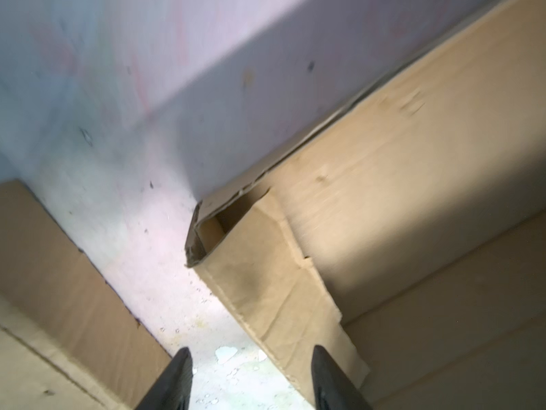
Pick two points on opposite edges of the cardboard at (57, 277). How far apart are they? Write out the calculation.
Physical span ≈ 4.4 cm
Endpoints: (26, 314), (80, 251)
Span in the image = √((80 − 26)² + (314 − 251)²) = 83 px
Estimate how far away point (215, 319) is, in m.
0.179
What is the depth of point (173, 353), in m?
0.188
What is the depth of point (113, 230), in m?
0.138
